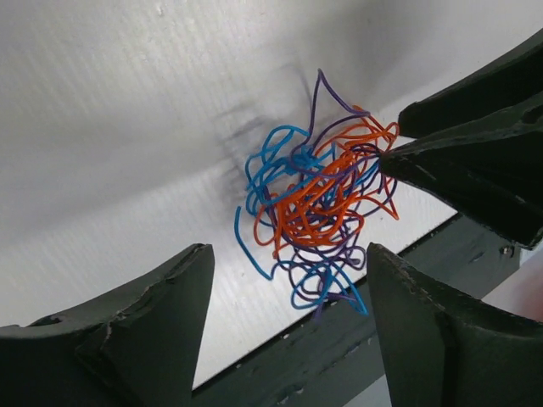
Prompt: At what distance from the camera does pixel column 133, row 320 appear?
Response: About 78 mm.

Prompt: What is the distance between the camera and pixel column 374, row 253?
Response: About 131 mm.

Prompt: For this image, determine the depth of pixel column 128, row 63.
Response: About 161 mm.

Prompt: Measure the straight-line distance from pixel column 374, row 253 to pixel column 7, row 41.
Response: About 158 mm.

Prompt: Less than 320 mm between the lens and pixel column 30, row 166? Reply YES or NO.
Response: YES.

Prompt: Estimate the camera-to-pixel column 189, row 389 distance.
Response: About 119 mm.

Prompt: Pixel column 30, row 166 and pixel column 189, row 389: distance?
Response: About 116 mm.

